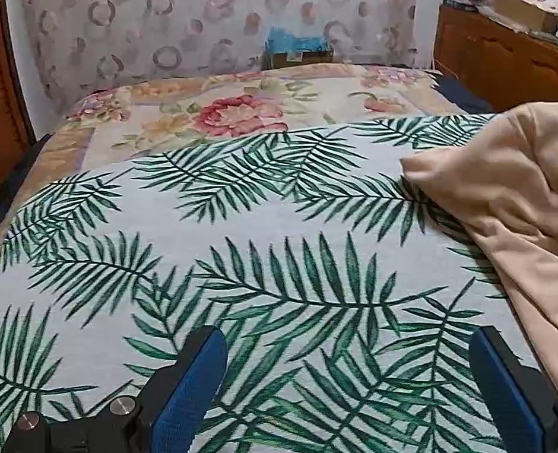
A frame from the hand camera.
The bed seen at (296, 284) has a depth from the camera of 201 mm.
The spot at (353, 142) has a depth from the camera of 313 mm.
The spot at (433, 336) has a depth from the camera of 169 mm.
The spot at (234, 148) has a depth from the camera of 311 mm.
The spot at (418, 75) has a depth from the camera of 1271 mm.
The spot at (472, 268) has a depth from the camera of 199 mm.
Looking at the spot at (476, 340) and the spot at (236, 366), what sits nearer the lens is the spot at (476, 340).
